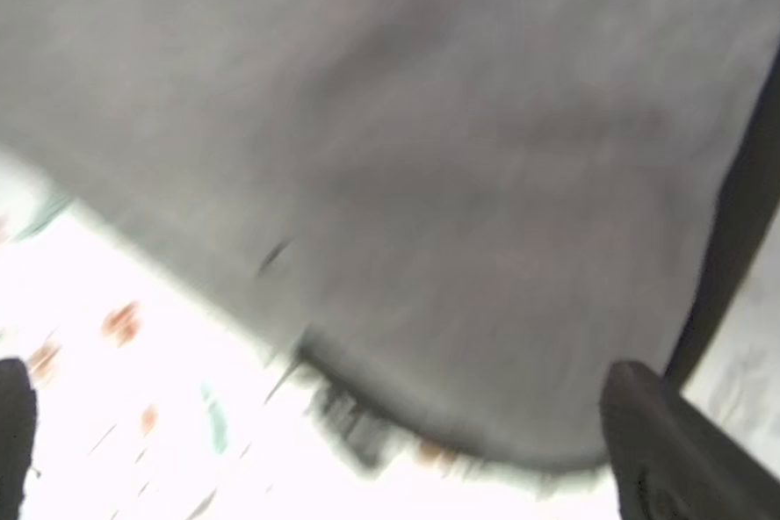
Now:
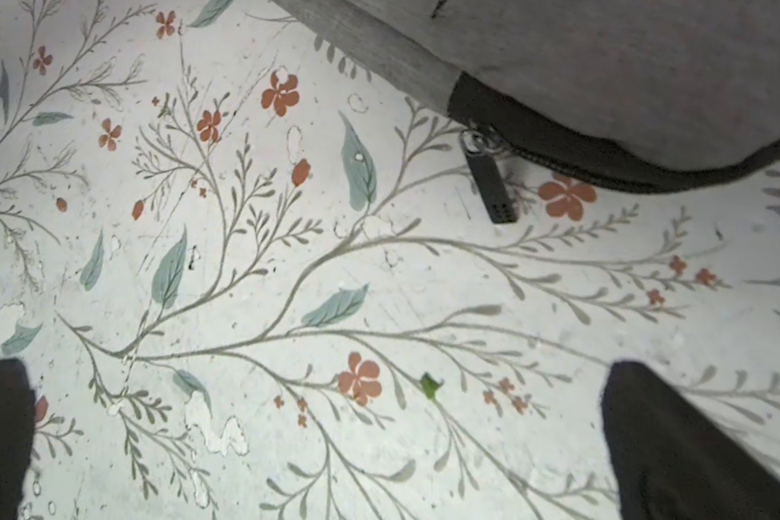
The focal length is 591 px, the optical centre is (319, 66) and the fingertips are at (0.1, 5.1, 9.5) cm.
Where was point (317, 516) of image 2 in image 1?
out of view
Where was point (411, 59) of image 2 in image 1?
[254, 303]
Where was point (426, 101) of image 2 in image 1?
[275, 345]
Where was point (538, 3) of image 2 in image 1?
[373, 260]
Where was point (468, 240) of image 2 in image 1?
[333, 499]
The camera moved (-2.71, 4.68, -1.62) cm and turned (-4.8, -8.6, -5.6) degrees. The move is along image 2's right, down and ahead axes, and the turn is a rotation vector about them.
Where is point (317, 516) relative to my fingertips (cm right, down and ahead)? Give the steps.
In image 1: out of view, so can't triangulate
Depth ~ 19.8 cm
Right of the camera ~ -0.1 cm
Down from the camera ~ 14.1 cm
Offset = (right, down, depth) - fingertips = (-0.1, 14.1, 19.8) - (0.1, 5.1, 9.5) = (-0.2, 9.0, 10.3) cm
Between the fingers? no
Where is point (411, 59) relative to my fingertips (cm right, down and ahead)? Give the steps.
In image 1: (254, 303)
Lens distortion: small
With the camera's turn undone = (254, 303) rotated by (4.8, 8.6, 5.6) degrees = (324, 243)
Parallax in y = 243 - 59 = 184 px
Pixels from centre = 243 - 66 = 177 px
Depth = (focal length * move down - pixels from centre * move ahead) / parallax = (591 * 4.68 - 177 * (-1.62)) / 184 = (2765.88 - (-286.74)) / 184 = 3052.62 / 184 = 16.6 cm
Right of the camera = (x - centre x) * depth / focal length = (411 - 319) * 16.6 / 591 = 2.6 cm
Down from the camera = (y - centre y) * depth / focal length = (59 - 66) * 16.6 / 591 = -0.2 cm
Offset = (right, down, depth) - fingertips = (2.6, -0.2, 16.6) - (0.1, 5.1, 9.5) = (2.5, -5.3, 7.1) cm
Between the fingers? no
